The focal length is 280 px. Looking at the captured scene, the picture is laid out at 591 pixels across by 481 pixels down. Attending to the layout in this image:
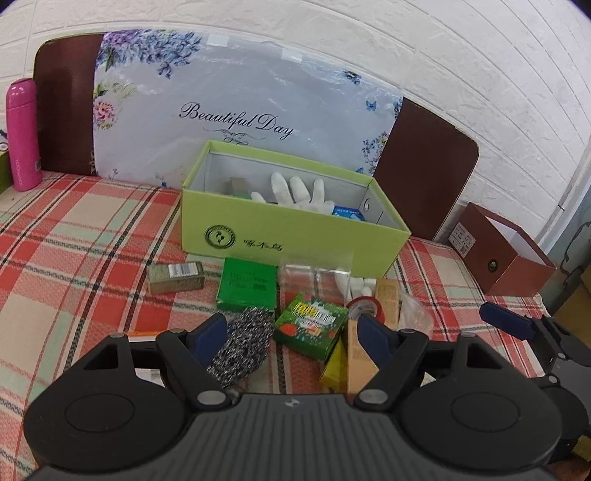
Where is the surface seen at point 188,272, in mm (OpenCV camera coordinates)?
(-107, 23, 270)

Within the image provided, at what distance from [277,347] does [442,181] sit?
431mm

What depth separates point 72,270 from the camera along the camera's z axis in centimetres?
23.9

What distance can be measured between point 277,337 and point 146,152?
34.8 cm

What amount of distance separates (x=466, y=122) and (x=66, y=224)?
0.684 meters

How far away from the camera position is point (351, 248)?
1.087 feet

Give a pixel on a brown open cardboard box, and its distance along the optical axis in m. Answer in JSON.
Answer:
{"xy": [506, 254], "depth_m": 0.402}

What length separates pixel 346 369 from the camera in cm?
22.7

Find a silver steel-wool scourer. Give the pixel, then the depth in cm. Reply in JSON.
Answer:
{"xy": [242, 344], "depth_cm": 20.5}

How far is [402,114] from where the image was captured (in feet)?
1.240

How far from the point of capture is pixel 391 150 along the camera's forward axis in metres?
0.419

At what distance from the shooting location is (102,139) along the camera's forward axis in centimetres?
34.5

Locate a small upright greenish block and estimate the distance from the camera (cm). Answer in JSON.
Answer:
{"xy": [239, 184], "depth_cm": 39.7}

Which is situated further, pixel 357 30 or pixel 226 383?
pixel 357 30

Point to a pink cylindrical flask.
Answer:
(22,133)

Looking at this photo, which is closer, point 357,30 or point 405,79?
point 357,30

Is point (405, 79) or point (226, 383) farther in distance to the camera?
point (405, 79)

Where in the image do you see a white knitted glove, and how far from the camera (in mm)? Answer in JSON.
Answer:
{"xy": [299, 192], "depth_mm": 421}

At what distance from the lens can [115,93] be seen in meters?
0.301

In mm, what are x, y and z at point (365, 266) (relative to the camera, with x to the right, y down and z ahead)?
(97, 22, 356)

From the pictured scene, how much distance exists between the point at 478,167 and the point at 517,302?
1.062 ft

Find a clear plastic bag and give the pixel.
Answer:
(314, 272)

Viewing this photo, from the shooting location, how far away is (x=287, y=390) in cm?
23.0
